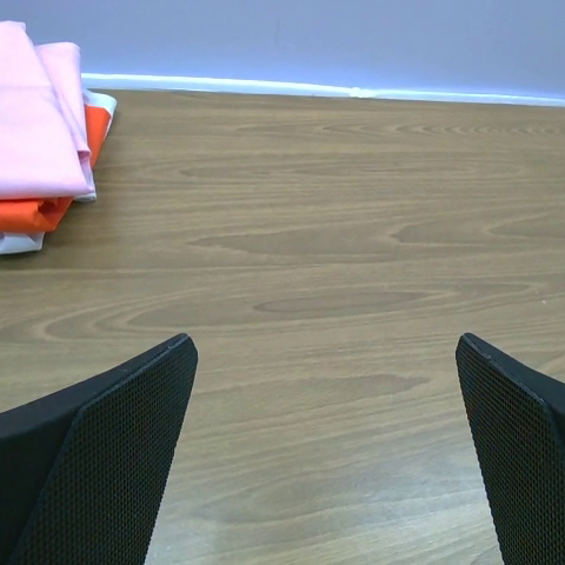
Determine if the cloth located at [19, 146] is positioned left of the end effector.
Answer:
yes
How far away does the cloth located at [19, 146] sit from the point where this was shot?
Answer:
Roughly 333 millimeters from the viewpoint.
